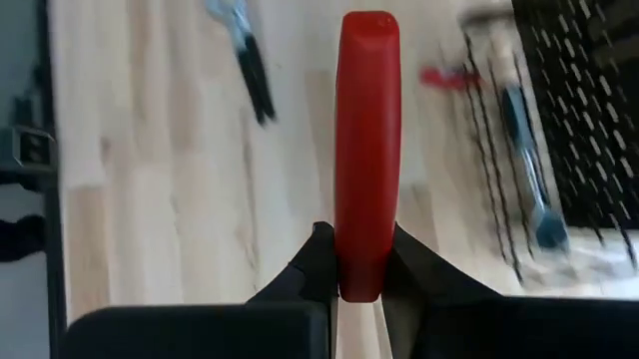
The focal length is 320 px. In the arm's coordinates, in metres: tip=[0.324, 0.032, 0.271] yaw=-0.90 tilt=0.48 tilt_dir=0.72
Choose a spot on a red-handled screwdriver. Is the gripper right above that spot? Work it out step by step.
Red-handled screwdriver: pixel (366, 140)
Where the gripper would land: (356, 235)
Error right in the image ~ -0.001 m
Error up in the image ~ 0.023 m
Image right, in the arm's axes = (cos(yaw), sin(yaw)) = (cos(-0.90), sin(-0.90)) = (0.622, -0.783)
Image up, in the arm's axes = (-sin(yaw), cos(yaw)) = (0.783, 0.622)
Move = error right * image right + error up * image up = -0.001 * (0.622, -0.783) + 0.023 * (0.783, 0.622) = (0.017, 0.015) m
New position = tip + move = (0.324, 0.032) + (0.017, 0.015) = (0.341, 0.047) m
Distance to move = sqrt(0.017**2 + 0.015**2) = 0.023 m
Lined up (within 0.02 m)? 0.023 >= 0.02, so no
